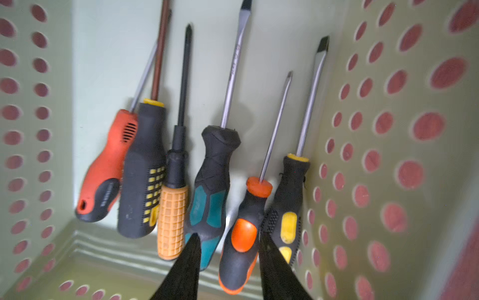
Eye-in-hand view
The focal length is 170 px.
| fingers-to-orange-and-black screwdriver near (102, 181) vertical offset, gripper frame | 0.5 inches up |
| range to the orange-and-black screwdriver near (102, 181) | 4.8 inches |
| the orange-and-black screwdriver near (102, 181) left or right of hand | left |
